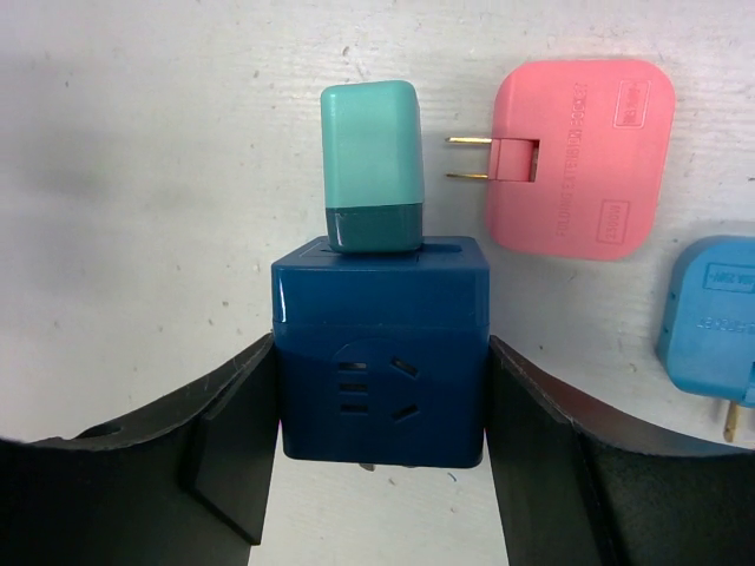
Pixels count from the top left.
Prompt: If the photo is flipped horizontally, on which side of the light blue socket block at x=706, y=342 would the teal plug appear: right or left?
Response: right

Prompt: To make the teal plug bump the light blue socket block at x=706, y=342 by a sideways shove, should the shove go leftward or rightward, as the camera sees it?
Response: rightward

